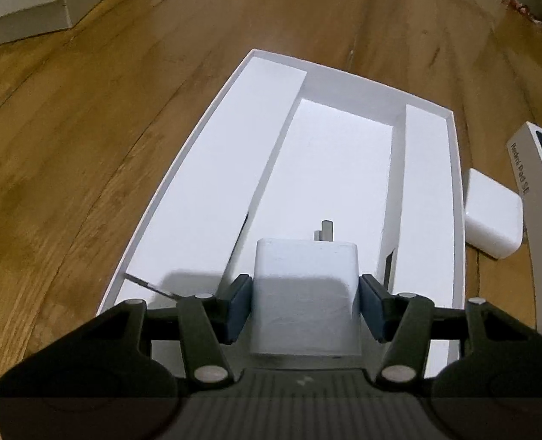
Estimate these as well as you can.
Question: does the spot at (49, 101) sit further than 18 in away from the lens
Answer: no

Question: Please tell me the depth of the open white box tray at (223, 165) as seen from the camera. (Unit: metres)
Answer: The open white box tray at (223, 165) sits about 0.161 m away.

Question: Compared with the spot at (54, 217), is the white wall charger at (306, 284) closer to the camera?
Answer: yes

